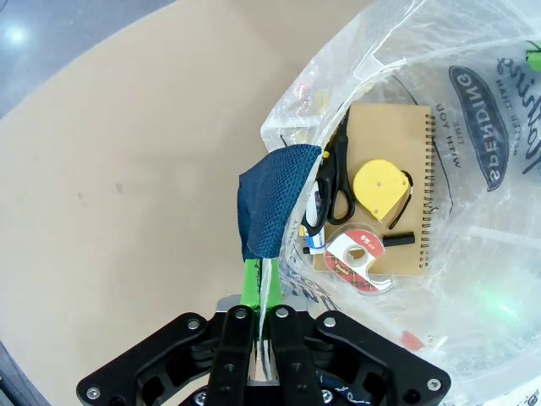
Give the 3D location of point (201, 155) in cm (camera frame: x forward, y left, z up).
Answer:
(35.8, 9.1, 7.6)

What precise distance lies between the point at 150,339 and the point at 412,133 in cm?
22.9

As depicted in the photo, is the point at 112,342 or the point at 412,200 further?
the point at 112,342

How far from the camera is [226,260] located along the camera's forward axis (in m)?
0.378

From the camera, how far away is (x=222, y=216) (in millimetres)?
371

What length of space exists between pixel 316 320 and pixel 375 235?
0.458ft

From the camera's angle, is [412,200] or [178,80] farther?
[178,80]

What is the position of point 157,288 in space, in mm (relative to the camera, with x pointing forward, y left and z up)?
(369, 154, -92)

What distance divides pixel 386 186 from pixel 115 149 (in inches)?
12.45

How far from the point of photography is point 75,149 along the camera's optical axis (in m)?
0.331

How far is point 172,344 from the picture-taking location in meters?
0.096

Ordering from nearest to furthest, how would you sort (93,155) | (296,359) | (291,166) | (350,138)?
(296,359)
(291,166)
(350,138)
(93,155)

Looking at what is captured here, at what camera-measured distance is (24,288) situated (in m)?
0.335

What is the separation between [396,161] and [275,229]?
149 millimetres

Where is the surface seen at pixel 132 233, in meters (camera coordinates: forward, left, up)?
(0.356, 0.182, -0.019)

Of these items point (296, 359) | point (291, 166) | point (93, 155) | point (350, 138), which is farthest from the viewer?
point (93, 155)

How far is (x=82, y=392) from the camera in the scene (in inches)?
2.65

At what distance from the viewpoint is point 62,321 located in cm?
35.0

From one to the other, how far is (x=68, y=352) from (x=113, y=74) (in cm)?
40.2

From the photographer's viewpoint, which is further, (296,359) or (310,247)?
(310,247)

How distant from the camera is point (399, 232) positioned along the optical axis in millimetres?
233

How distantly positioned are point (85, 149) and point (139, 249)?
0.149m

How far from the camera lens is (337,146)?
8.67 inches
